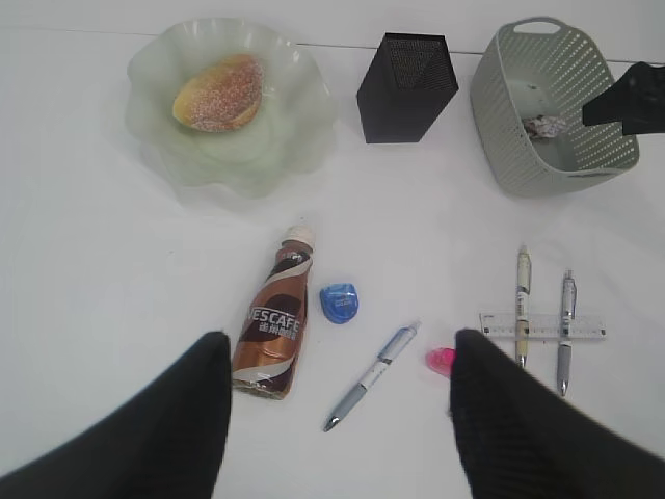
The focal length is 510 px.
Query: What's the distance to pixel (x=542, y=387) from the camera position? Say it as you would aloud.
Result: ninety-two millimetres
Query: Quick one: depth of pixel (x=79, y=146)? Say it as you would aloud.
Result: five hundred thirty-four millimetres
Query: Pick the nearer of pixel (x=646, y=341) and pixel (x=454, y=49).
Result: pixel (x=646, y=341)
Query: Pixel (x=579, y=384) is how far from the camera? Say it as you would aloud.
Result: five hundred seventy-one millimetres
Query: I need the actual distance from pixel (x=79, y=146) to pixel (x=294, y=32), not the on-screen one. Say it as you would aloud.
Result: two hundred ninety-five millimetres
Query: How much distance separates the camera from pixel (x=294, y=32)? Say it as you would aloud.
Result: six hundred fifty-four millimetres
